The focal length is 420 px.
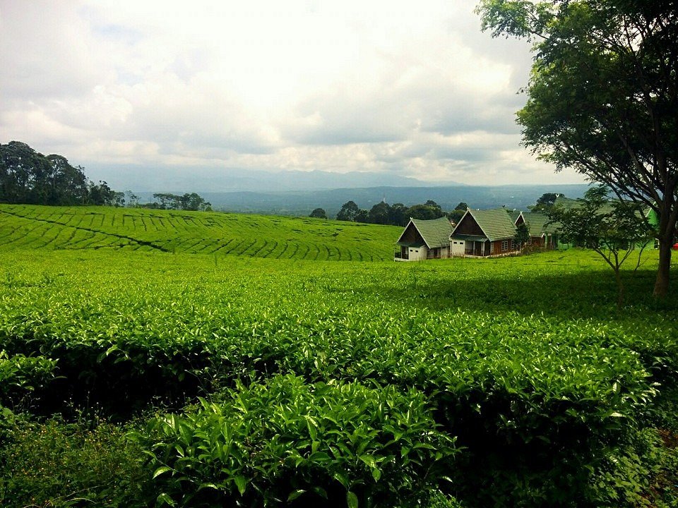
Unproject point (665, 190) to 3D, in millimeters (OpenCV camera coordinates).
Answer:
(8887, -1720, 11469)

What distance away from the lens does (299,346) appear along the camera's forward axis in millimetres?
5863

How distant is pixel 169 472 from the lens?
343 centimetres

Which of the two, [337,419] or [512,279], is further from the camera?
[512,279]

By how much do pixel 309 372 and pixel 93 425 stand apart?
10.1ft

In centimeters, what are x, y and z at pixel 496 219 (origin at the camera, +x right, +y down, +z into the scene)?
(1709, -380, 4584)

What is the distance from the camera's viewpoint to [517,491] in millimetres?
4348

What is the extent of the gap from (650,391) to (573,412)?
140 cm

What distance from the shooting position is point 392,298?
10.8 metres

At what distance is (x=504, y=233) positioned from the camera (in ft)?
147

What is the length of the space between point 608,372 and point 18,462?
21.7 ft

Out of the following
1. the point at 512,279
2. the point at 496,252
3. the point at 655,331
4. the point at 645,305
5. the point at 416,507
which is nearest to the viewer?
the point at 416,507

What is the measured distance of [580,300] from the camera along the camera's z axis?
35.4ft

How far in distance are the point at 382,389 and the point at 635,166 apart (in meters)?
13.8

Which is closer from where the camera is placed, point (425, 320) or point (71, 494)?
point (71, 494)

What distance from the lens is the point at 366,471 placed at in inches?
129

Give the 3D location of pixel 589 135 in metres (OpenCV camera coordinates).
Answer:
(7.85, -3.73, 13.21)

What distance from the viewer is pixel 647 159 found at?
528 inches

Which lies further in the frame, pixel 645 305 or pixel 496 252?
pixel 496 252

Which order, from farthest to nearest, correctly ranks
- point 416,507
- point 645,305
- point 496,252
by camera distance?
point 496,252
point 645,305
point 416,507

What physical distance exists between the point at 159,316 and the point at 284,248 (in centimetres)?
5417

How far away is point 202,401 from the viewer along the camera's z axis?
413cm

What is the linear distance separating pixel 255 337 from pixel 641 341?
581 centimetres
